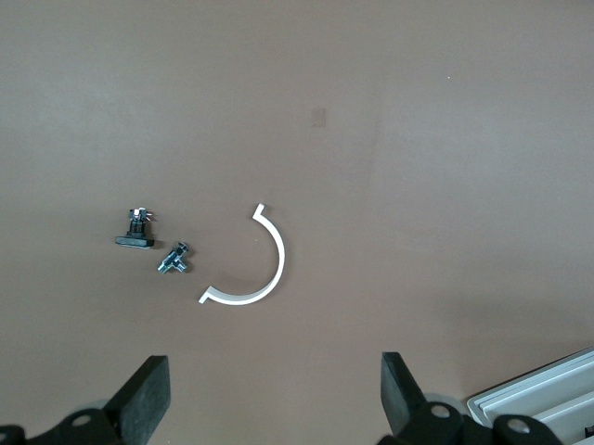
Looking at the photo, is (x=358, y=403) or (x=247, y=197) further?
(x=358, y=403)

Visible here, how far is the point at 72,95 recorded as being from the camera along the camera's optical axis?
56.4 cm

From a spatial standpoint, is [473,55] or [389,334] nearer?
[473,55]

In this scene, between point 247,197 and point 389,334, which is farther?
point 389,334

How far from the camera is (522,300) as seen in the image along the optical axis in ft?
2.041

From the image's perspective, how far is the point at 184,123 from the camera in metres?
0.572

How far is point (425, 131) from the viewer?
0.576 meters

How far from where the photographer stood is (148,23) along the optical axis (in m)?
0.548

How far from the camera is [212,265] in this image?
60.9cm

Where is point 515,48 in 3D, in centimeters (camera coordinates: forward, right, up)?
(55.7, 33.7, 27.8)

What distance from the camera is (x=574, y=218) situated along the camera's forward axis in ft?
1.967

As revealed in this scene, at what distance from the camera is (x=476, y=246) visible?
0.607m

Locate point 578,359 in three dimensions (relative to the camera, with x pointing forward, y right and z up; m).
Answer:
(0.627, 0.490, -0.234)

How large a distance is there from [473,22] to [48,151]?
703 mm

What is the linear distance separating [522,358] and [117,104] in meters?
0.816

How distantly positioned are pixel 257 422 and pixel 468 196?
54.8cm

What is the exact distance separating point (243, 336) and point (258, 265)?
0.429 ft

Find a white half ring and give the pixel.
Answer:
(279, 269)
